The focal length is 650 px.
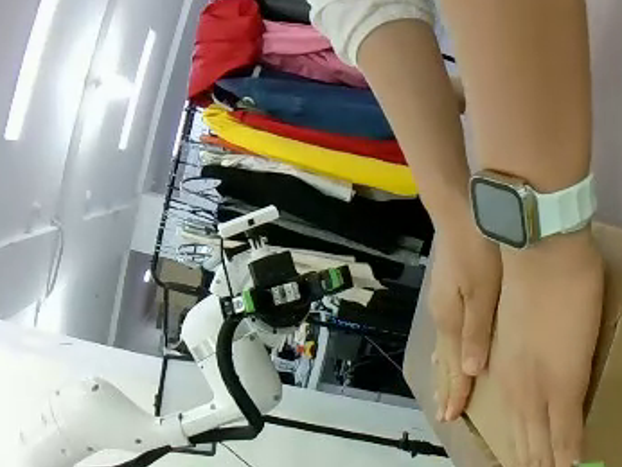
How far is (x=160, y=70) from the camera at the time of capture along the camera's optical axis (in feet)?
19.972

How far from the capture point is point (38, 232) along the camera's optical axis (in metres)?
3.955

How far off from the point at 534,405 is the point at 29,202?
3.852 meters

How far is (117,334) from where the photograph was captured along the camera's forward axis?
604.1 cm

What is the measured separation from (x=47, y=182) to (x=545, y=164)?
160.01 inches

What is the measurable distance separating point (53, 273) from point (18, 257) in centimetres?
68.2

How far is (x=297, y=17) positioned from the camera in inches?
82.41

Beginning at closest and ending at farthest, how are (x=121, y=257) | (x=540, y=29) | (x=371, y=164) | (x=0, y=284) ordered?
(x=540, y=29), (x=371, y=164), (x=0, y=284), (x=121, y=257)

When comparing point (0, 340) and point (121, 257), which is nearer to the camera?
point (0, 340)

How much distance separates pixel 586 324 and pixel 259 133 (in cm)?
171.1

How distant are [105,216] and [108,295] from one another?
0.837 metres

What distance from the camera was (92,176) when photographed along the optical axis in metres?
4.829

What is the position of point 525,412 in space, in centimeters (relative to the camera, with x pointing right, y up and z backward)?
(12.3, -10.3, -35.3)

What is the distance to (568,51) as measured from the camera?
294 millimetres

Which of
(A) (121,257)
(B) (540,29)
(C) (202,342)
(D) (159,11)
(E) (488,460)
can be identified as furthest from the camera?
(A) (121,257)

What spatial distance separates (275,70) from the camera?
82.70 inches

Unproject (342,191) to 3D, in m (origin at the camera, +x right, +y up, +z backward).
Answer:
(0.093, 0.128, -1.973)

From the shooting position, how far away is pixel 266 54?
206.1cm

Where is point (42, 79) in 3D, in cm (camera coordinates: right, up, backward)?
(-155.3, 90.0, -348.9)

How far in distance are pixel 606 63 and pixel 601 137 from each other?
0.081m

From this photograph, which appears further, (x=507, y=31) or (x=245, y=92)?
(x=245, y=92)

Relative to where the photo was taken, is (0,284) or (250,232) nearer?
(250,232)

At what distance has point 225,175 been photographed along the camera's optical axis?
2.075 metres
